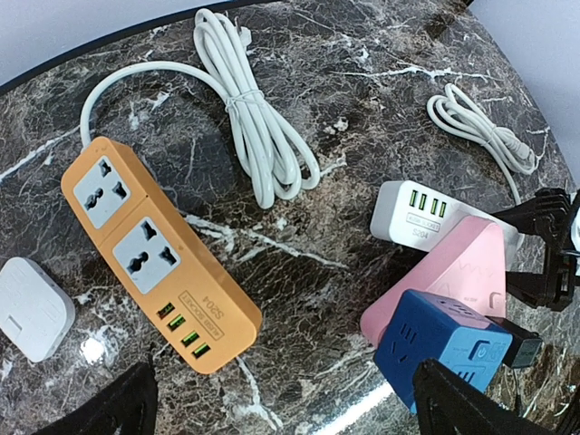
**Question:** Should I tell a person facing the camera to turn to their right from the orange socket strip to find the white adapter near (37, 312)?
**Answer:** yes

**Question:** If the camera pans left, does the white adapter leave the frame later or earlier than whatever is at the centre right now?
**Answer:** later

